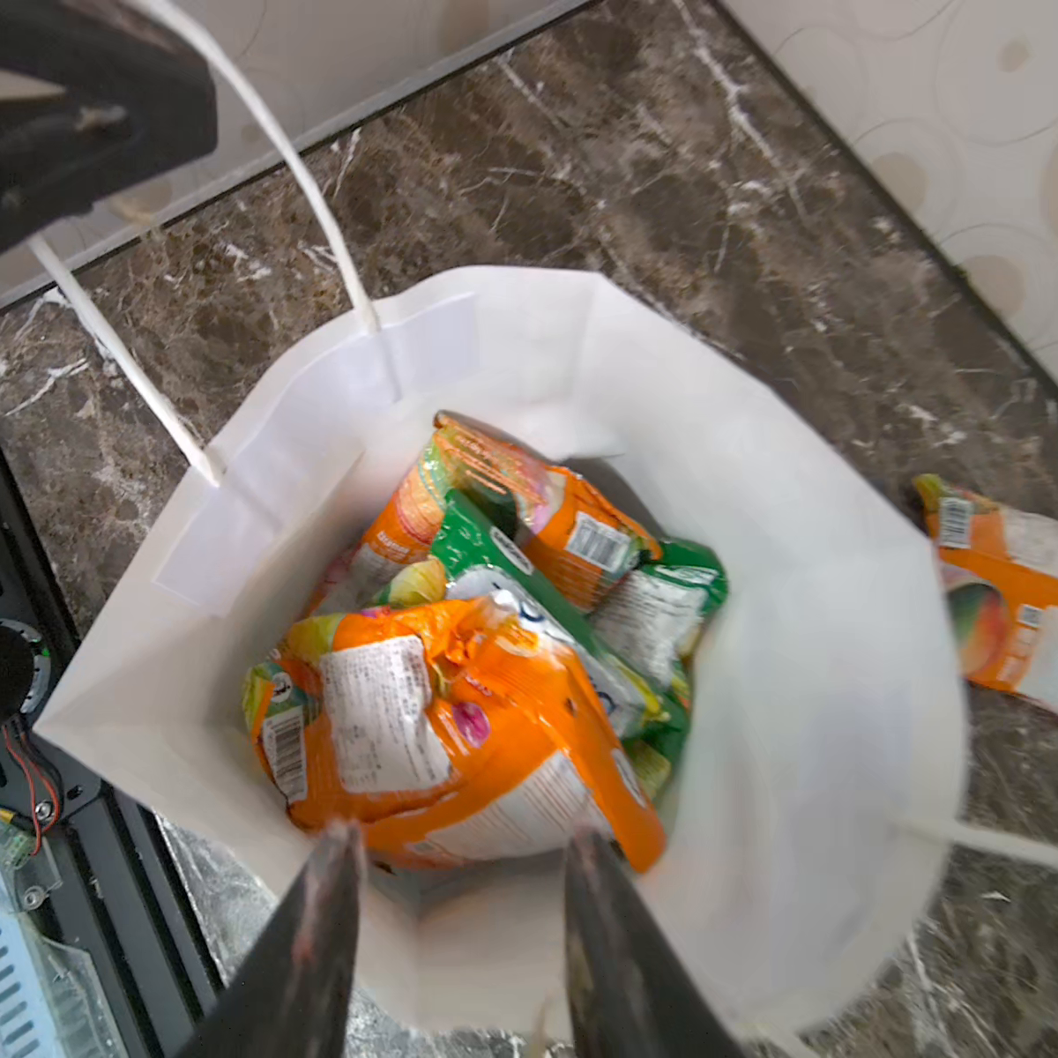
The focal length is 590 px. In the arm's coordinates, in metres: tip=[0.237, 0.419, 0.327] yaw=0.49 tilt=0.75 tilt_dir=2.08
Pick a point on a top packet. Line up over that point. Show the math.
Top packet: at (421, 725)
Going straight down, the gripper lands at: (457, 780)
Gap right in the picture ≈ -0.012 m
Gap up in the picture ≈ 0.016 m
Picture right, in the arm's axes = (cos(yaw), sin(yaw)) = (cos(0.49), sin(0.49)) = (0.882, 0.471)
Picture up, in the arm's axes = (-sin(yaw), cos(yaw)) = (-0.471, 0.882)
Move = gap right × picture right + gap up × picture up = -0.012 × (0.882, 0.471) + 0.016 × (-0.471, 0.882) = (-0.018, 0.008) m
New position = tip + move = (0.237, 0.419) + (-0.018, 0.008) = (0.219, 0.427) m
Distance to move = √((-0.018)² + 0.008²) = 0.01970 m
Lined up to begin with (within 0.02 m)? 0.01970 < 0.02, so yes
